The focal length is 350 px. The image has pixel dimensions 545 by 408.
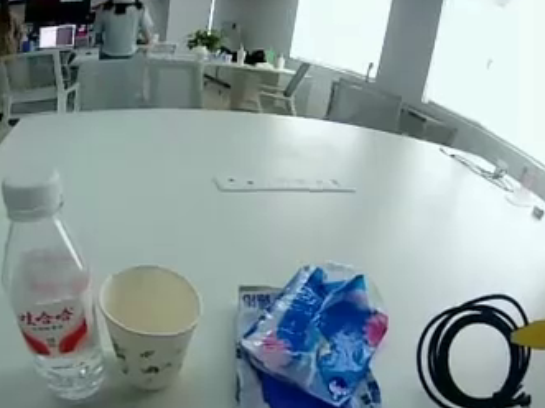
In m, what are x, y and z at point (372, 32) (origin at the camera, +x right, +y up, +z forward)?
(1.142, 1.904, 3.371)

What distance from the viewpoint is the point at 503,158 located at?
2231 mm

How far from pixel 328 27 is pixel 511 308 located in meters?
4.217

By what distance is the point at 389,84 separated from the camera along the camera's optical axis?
10.194ft

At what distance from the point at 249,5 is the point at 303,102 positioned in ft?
9.124

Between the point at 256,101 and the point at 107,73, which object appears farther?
the point at 256,101

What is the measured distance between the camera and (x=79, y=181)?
1.702ft

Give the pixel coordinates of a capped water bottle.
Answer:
(48, 293)

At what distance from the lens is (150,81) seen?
111.6cm

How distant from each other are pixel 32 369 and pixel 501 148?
2.900m

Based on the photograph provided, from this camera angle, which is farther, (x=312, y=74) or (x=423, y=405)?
(x=312, y=74)

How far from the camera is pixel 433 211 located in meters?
0.743

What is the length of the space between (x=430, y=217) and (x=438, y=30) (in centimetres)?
273.1

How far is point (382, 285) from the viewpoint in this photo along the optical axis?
43.6cm

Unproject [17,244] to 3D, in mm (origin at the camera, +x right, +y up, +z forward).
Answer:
(-130, -15, 144)

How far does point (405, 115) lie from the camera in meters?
2.408

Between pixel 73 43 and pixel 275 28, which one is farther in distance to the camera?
pixel 275 28

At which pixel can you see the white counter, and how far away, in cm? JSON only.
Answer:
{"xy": [336, 150], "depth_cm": 97.8}

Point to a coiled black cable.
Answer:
[473, 357]

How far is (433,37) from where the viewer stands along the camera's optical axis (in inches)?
102.22

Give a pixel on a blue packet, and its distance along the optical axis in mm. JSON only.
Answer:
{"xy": [315, 349], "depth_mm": 269}

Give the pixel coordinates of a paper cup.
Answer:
[152,324]
